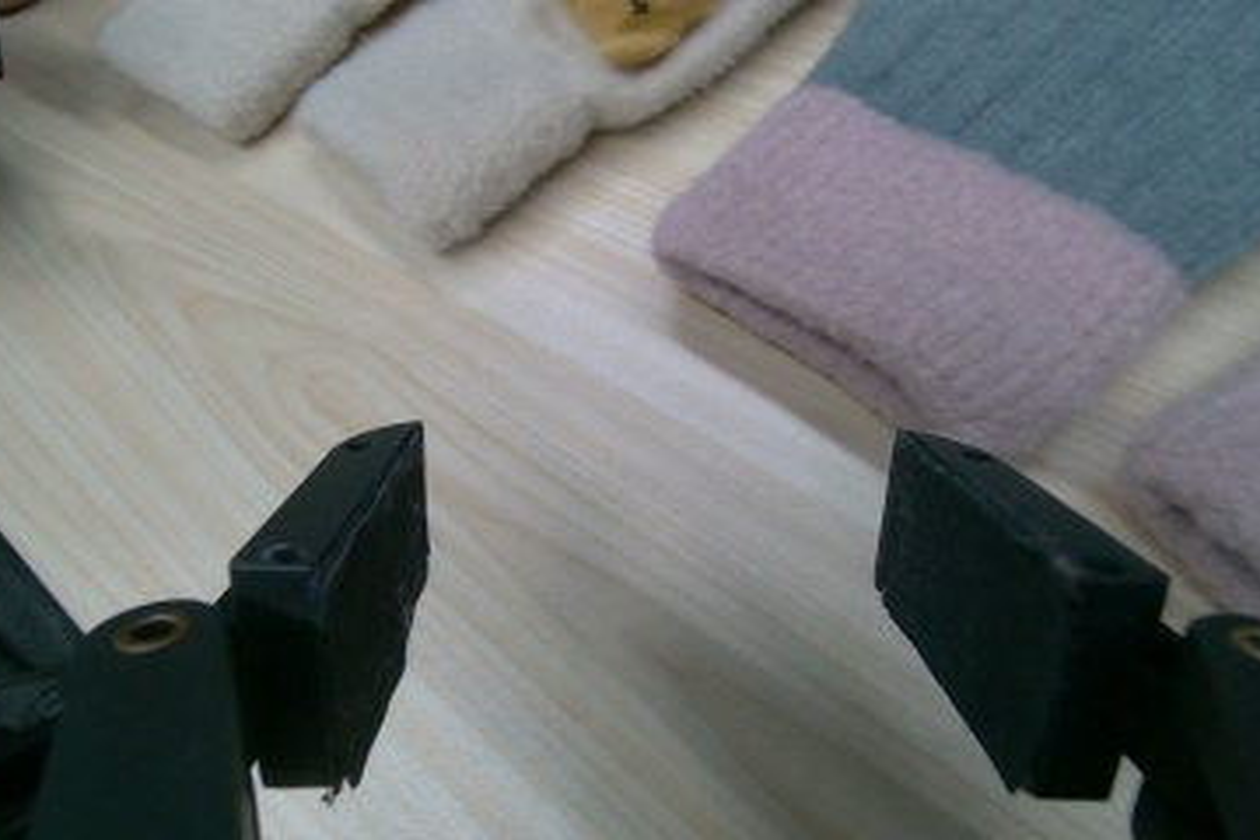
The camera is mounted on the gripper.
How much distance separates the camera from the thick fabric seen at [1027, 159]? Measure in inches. 5.5 inches.
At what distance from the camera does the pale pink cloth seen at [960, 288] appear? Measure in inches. 5.0 inches or so.
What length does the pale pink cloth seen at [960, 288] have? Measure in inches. 3.1 inches or so.
